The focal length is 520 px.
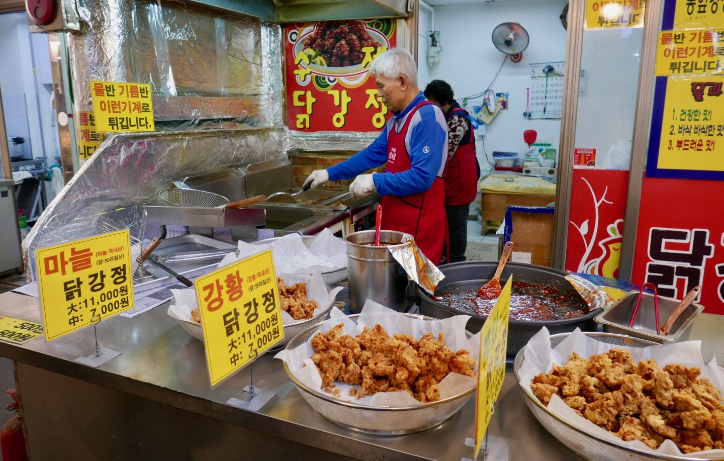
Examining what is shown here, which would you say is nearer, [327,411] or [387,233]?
[327,411]

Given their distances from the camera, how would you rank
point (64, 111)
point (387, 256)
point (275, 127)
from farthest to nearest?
point (275, 127)
point (64, 111)
point (387, 256)

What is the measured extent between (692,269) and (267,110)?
10.3 feet

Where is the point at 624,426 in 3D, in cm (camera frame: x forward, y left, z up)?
(92, -47, -35)

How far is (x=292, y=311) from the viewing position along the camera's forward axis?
140 cm

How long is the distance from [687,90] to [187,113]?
2.95 meters

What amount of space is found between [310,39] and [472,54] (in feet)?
11.8

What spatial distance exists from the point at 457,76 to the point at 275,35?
12.0ft

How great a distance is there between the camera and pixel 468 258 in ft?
17.9

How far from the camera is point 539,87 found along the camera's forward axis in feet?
22.1

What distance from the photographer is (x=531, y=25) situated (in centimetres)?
666

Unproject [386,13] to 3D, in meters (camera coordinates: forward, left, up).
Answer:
(3.71, -0.17, 1.55)

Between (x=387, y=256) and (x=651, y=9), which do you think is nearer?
(x=387, y=256)

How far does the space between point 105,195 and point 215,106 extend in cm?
103

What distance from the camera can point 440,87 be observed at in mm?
3984

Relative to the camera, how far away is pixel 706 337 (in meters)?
1.43

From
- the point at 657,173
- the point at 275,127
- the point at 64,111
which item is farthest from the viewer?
the point at 275,127

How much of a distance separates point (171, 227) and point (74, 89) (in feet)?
2.79

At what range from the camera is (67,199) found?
2486 millimetres

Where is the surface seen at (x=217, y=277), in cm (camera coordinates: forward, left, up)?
(107, 30, -10)

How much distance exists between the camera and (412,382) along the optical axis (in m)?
1.09

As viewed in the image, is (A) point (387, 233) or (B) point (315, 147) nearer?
(A) point (387, 233)

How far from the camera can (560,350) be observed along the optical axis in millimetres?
1187
